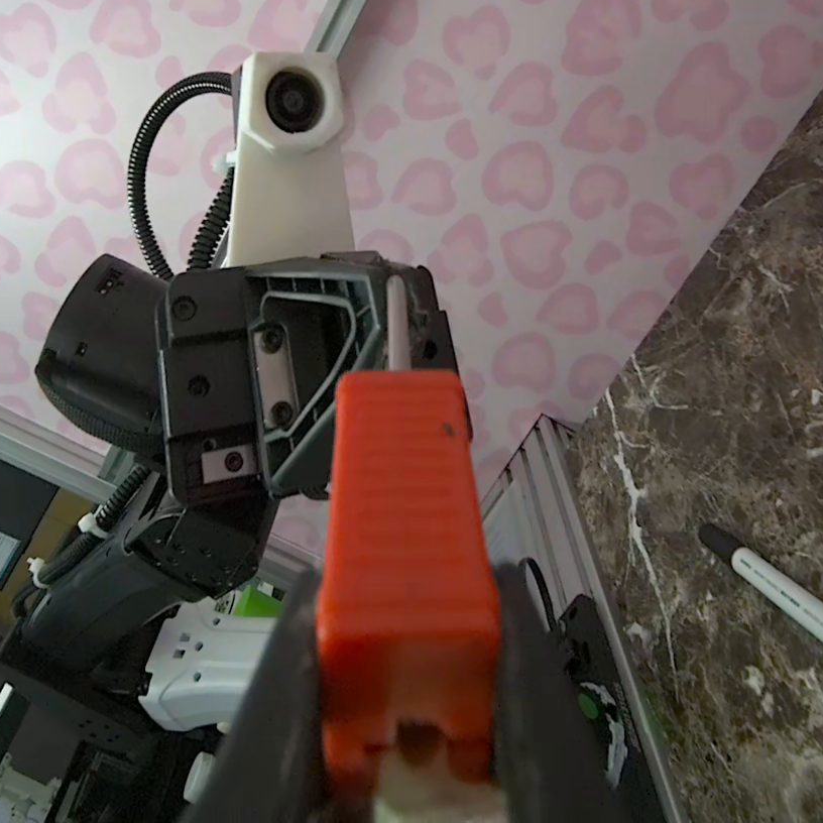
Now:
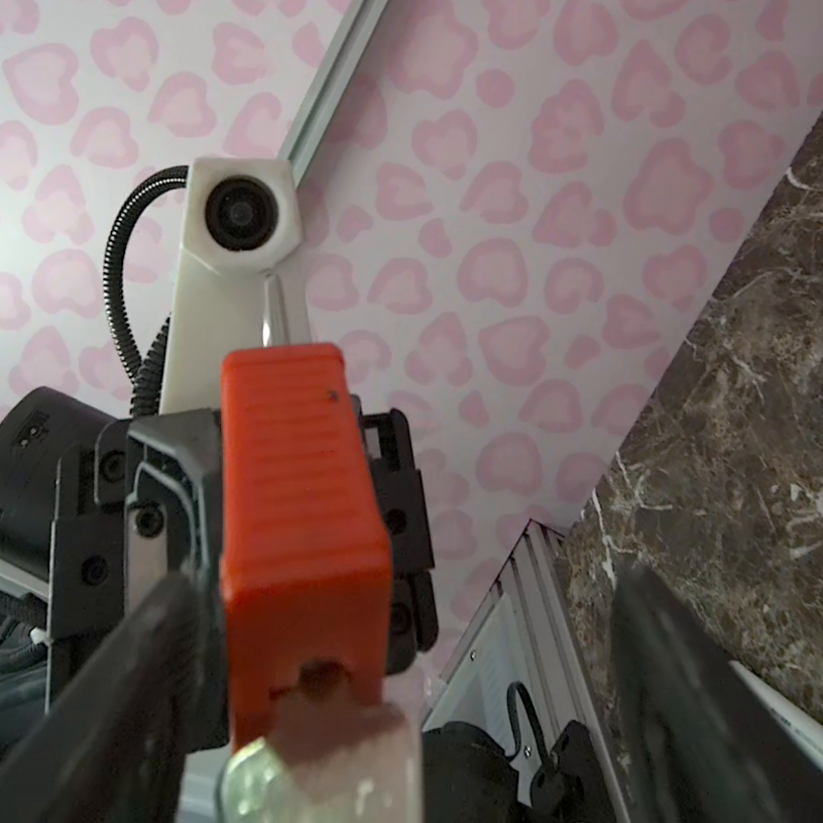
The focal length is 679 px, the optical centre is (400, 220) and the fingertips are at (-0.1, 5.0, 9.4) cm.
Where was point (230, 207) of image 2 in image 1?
[284, 94]
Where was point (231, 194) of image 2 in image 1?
[285, 83]
